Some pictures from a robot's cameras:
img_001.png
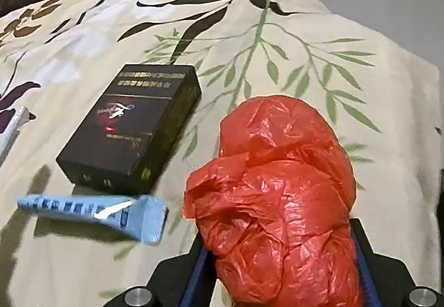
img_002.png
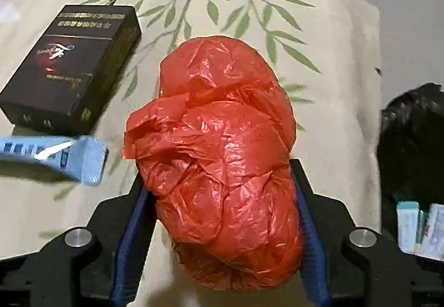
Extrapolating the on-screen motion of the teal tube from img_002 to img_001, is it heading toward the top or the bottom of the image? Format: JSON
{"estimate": "the bottom"}
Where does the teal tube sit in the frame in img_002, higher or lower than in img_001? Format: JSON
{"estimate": "higher"}
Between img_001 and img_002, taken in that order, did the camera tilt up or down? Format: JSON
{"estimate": "down"}
